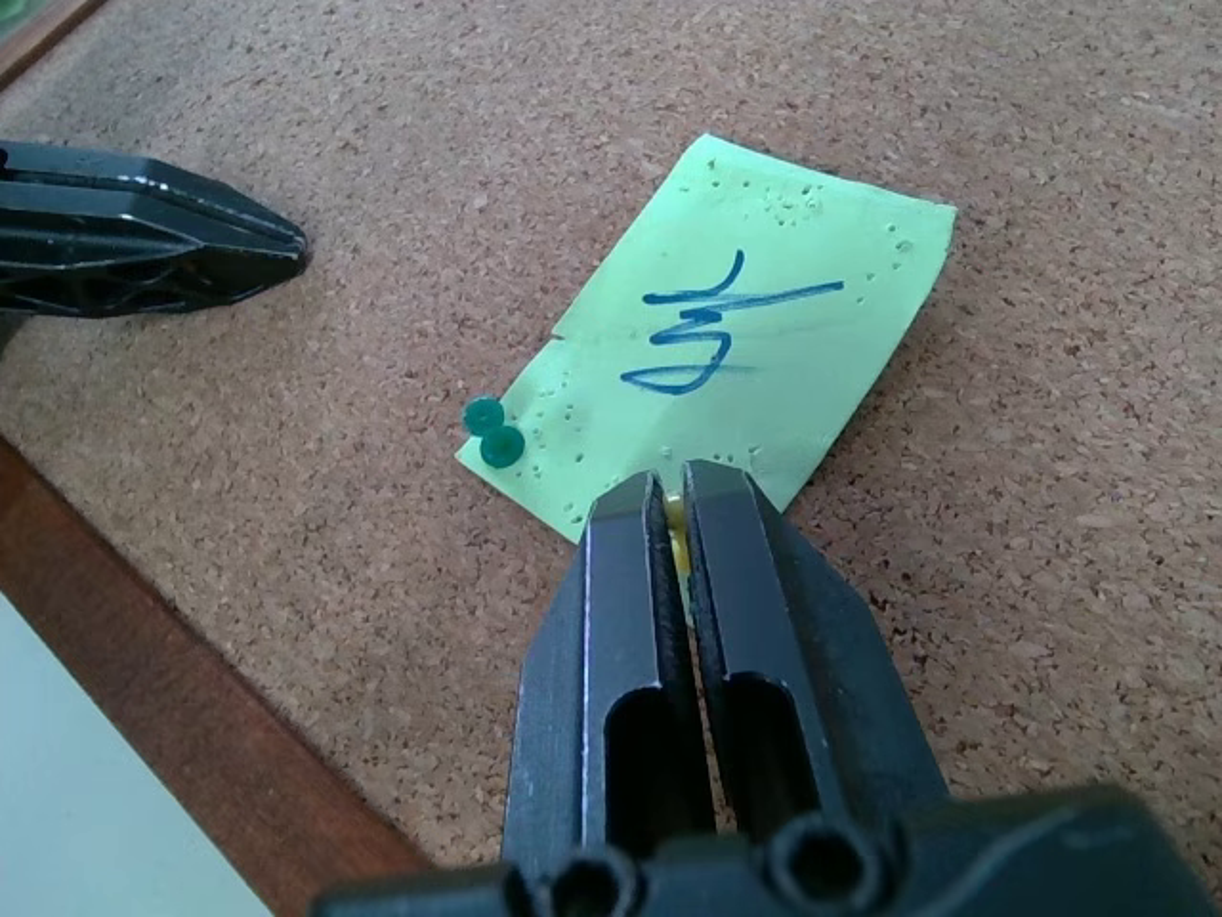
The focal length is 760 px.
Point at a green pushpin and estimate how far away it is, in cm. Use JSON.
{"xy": [503, 444], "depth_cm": 13.2}
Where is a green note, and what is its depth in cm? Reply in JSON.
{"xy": [732, 333], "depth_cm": 13.6}
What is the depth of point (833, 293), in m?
0.134
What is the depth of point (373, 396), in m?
0.145
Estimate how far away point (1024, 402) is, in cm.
12.4
